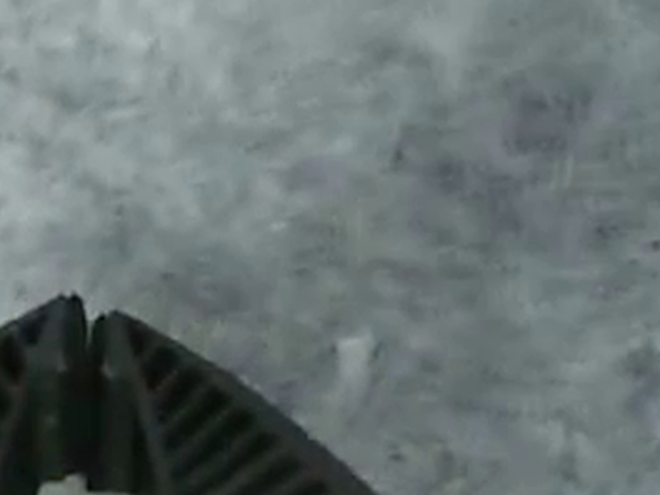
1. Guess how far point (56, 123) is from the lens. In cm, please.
13cm
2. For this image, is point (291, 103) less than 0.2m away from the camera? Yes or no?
yes
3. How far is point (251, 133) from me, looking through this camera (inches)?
5in
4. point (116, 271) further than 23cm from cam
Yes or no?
no
